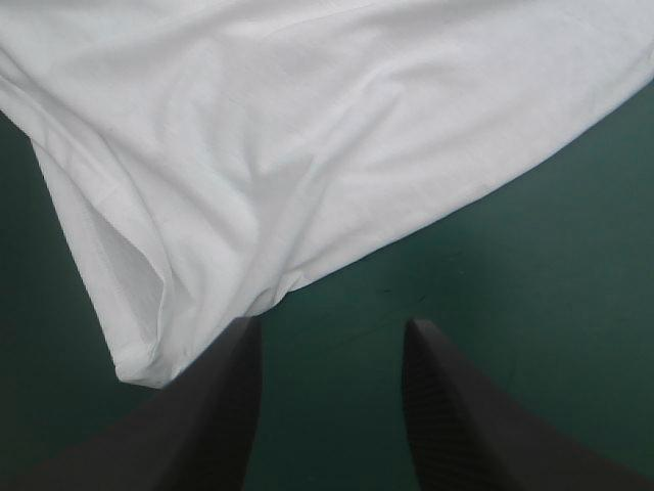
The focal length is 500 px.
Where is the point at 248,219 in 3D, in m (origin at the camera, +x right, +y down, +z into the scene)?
(-0.044, -0.001, 0.288)

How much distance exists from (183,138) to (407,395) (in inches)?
8.96

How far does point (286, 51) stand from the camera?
282mm

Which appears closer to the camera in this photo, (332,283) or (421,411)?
(421,411)

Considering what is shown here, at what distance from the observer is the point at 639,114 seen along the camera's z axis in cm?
26.2

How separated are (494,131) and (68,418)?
0.313 meters

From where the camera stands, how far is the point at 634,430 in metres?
0.264

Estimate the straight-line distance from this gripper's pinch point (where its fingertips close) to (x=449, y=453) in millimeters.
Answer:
44

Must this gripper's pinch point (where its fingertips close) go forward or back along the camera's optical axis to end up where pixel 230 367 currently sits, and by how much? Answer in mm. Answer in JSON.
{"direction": "back", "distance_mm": 30}

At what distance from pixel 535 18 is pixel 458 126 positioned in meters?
0.068

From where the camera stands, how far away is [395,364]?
0.289 meters

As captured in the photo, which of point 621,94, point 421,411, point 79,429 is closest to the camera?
point 421,411

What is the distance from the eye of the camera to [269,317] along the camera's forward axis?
30.3 centimetres

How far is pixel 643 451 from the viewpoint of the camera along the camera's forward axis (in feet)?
0.862

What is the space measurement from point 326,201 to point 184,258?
8.8 centimetres

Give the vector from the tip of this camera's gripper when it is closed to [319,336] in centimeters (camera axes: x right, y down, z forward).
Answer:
(-0.5, 3.5, 17.5)

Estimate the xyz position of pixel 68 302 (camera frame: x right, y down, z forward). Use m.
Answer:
(-0.164, 0.051, 0.325)

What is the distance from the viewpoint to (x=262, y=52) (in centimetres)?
28.7

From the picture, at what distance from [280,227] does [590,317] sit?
0.172m

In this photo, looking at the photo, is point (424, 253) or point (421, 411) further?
point (424, 253)

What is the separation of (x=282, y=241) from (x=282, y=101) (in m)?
0.079

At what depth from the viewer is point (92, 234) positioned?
1.022 ft

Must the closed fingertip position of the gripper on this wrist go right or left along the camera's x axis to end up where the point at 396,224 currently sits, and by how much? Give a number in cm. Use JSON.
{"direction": "right", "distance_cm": 3.9}

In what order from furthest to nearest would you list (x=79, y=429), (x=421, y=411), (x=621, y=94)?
1. (x=79, y=429)
2. (x=621, y=94)
3. (x=421, y=411)

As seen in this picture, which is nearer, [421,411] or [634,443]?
[421,411]

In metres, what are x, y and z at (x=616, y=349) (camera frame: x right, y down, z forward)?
(0.151, 0.066, 0.266)

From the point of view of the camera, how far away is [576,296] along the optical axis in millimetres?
269
